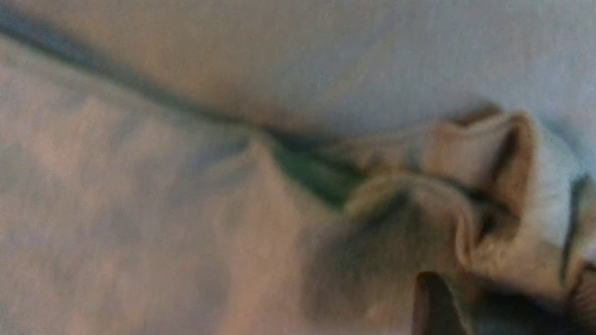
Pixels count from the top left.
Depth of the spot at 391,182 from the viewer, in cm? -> roughly 14.4 centimetres
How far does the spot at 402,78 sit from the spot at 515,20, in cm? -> roughly 3.3 centimetres
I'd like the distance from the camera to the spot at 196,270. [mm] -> roughly 161 millimetres
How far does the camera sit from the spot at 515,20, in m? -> roughly 0.133 metres
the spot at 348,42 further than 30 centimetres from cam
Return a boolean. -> false
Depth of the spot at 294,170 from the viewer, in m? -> roughly 0.147 metres
